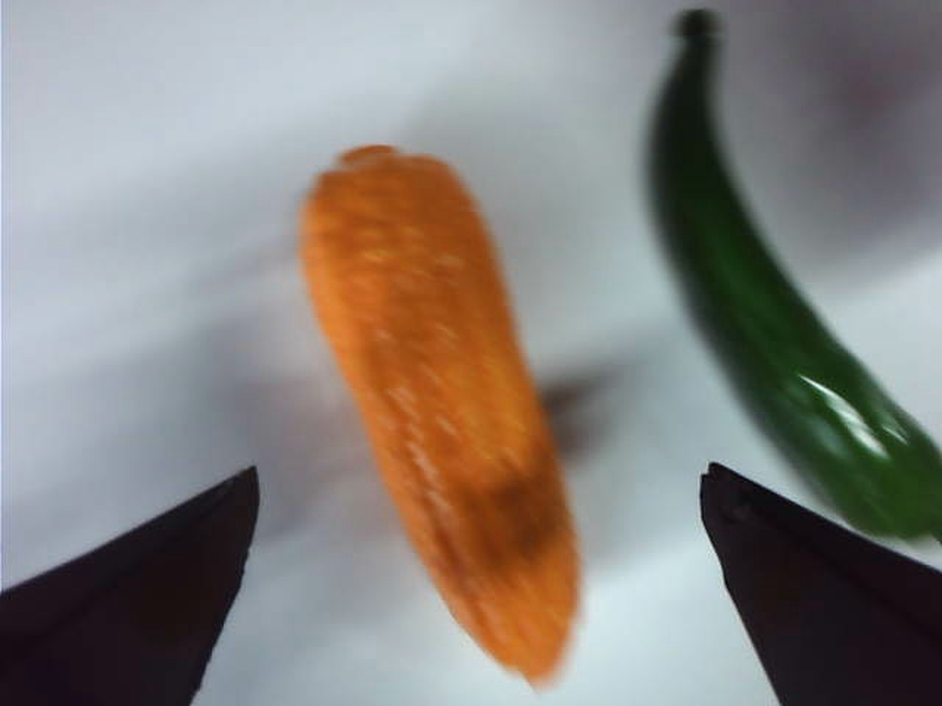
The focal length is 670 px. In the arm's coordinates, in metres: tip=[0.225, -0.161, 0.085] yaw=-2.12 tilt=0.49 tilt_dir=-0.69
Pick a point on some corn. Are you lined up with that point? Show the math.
Corn: pixel (443, 399)
Where the gripper would land: (478, 484)
Gap right in the picture: about -0.007 m
Gap up in the picture: about 0.019 m
Picture right, in the arm's axes = (cos(yaw), sin(yaw)) = (cos(-2.12), sin(-2.12)) = (-0.522, -0.853)
Picture up, in the arm's axes = (-sin(yaw), cos(yaw)) = (0.853, -0.522)
Move = gap right * picture right + gap up * picture up = -0.007 * (-0.522, -0.853) + 0.019 * (0.853, -0.522) = (0.020, -0.004) m
Goal = tip + move = (0.225, -0.161) + (0.020, -0.004) = (0.245, -0.165) m
Distance to move = sqrt(0.020^2 + (-0.004)^2) = 0.02040 m
Lined up (within 0.02 m)? 0.02040 >= 0.02, so no
